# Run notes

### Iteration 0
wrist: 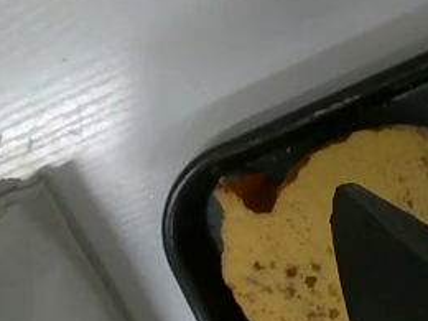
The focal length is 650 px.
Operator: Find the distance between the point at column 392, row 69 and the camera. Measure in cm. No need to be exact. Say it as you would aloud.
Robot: Twenty-five centimetres
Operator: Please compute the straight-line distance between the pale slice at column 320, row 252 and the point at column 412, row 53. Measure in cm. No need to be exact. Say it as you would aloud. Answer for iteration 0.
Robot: Nine centimetres

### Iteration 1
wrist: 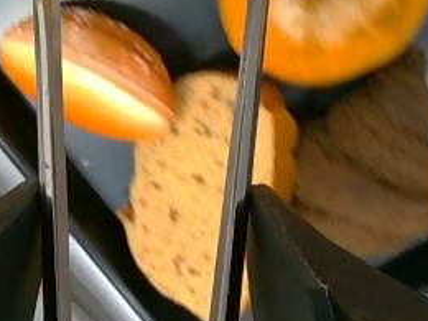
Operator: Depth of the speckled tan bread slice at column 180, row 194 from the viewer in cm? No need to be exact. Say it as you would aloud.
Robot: Thirty centimetres
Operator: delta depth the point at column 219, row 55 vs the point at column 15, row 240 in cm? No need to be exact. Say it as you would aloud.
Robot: Eighteen centimetres
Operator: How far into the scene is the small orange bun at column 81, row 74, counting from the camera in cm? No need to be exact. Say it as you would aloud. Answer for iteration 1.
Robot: Twenty-six centimetres

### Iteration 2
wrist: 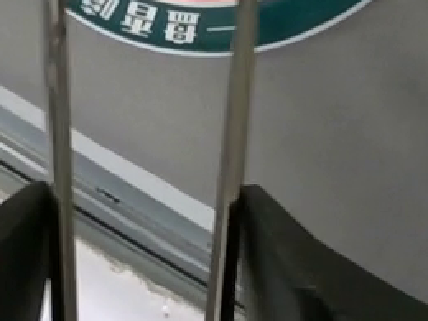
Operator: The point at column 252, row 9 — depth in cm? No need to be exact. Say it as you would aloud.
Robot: Twenty-six centimetres
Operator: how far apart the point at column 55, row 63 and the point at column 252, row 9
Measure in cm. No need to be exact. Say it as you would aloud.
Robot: Ten centimetres
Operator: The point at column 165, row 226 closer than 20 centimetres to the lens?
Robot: No
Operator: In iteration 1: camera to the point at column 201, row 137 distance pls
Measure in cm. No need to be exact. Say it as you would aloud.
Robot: Twenty-eight centimetres
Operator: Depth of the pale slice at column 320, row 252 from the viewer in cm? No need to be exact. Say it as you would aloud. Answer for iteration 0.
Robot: Twenty-six centimetres
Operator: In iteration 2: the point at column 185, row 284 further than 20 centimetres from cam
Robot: Yes
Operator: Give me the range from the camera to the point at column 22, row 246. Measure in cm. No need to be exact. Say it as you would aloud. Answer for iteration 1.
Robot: Twelve centimetres
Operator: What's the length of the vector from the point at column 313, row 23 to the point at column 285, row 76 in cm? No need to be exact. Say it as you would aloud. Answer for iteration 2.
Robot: Four centimetres
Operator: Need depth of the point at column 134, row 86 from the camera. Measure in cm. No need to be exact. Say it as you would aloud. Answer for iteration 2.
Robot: Thirty centimetres
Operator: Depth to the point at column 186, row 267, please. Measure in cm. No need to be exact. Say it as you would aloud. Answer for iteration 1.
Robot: Thirty-one centimetres
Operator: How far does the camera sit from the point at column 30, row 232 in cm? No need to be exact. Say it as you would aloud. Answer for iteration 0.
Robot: Twenty-five centimetres
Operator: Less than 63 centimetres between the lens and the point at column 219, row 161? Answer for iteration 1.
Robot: Yes
